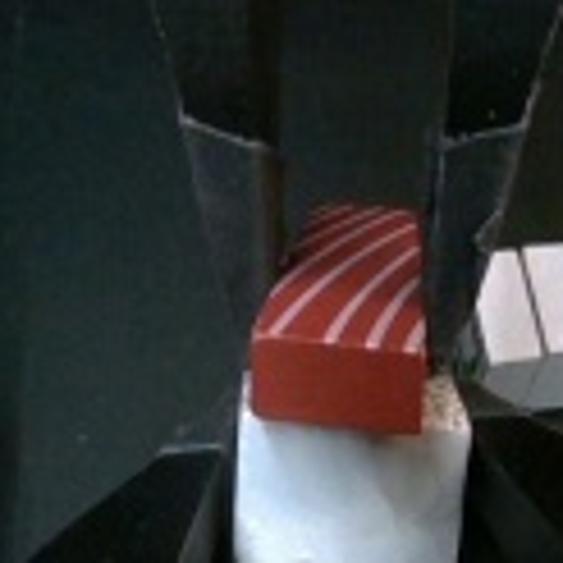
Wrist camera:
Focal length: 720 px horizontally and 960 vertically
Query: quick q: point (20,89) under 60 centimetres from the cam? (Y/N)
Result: Y
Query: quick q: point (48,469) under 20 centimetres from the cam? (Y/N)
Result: N
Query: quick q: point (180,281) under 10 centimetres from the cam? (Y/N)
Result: N
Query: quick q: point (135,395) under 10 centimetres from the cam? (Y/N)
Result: N
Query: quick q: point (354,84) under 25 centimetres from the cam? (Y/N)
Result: N
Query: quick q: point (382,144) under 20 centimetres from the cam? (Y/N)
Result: N
